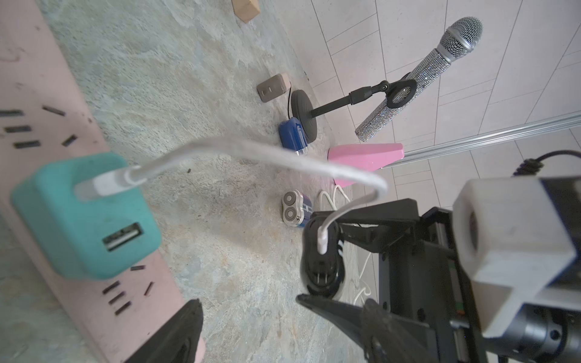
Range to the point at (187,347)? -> around 8.0 cm
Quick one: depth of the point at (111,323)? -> around 11.5 cm
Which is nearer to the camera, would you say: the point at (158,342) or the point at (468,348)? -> the point at (158,342)
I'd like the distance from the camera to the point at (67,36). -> around 13.0 cm
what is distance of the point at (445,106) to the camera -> around 67.1 cm
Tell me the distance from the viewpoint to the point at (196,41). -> around 22.3 cm
